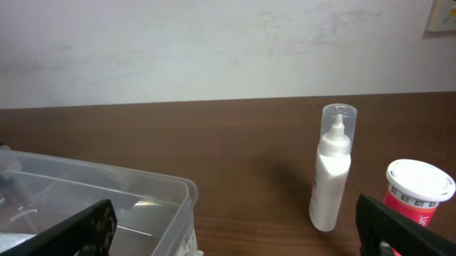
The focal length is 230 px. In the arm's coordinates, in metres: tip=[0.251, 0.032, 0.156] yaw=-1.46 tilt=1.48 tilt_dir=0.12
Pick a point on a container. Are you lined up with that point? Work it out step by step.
Container: pixel (422, 185)
Where the gripper would land, going straight down: below the picture
Error right in the picture ≈ 0.148 m
Error up in the picture ≈ 0.068 m
Picture right, in the arm's axes = (cos(yaw), sin(yaw)) = (cos(-1.46), sin(-1.46)) = (0.111, -0.994)
Picture up, in the arm's axes = (-sin(yaw), cos(yaw)) = (0.994, 0.111)
Move = error right × picture right + error up × picture up = 0.148 × (0.111, -0.994) + 0.068 × (0.994, 0.111) = (0.084, -0.140) m
Target = tip + move = (0.251, 0.032) + (0.084, -0.140) = (0.335, -0.108) m
Distance to move = √(0.084² + (-0.140)²) = 0.163 m
Lined up (within 0.02 m)? 0.163 ≥ 0.02, so no
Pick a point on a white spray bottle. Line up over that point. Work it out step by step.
White spray bottle: pixel (333, 163)
Where the gripper would land, going straight down: below the picture
Error right in the picture ≈ 0.097 m
Error up in the picture ≈ 0.110 m
Picture right, in the arm's axes = (cos(yaw), sin(yaw)) = (cos(-1.46), sin(-1.46)) = (0.111, -0.994)
Picture up, in the arm's axes = (-sin(yaw), cos(yaw)) = (0.994, 0.111)
Move = error right × picture right + error up × picture up = 0.097 × (0.111, -0.994) + 0.110 × (0.994, 0.111) = (0.120, -0.084) m
Target = tip + move = (0.251, 0.032) + (0.120, -0.084) = (0.371, -0.052) m
Distance to move = √(0.120² + (-0.084)²) = 0.146 m
Lined up to begin with (within 0.02 m)? 0.146 ≥ 0.02, so no
